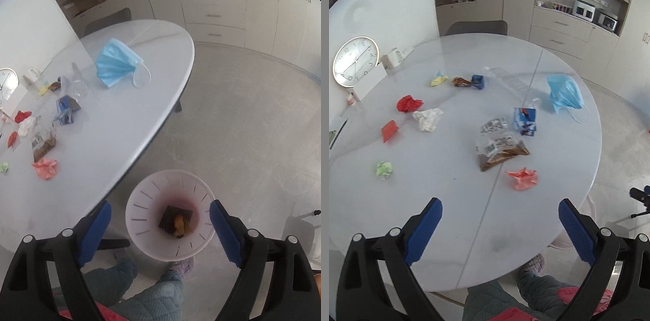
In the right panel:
The image puts the white table at pixel (x=458, y=229) at a depth of 24.7 cm.
The image puts the white mug at pixel (x=392, y=57) at a depth of 51.8 cm.
The image puts the blue carton at pixel (x=525, y=121) at a depth of 32.4 cm.
The image puts the surface at (x=459, y=109) at a depth of 38.1 cm.
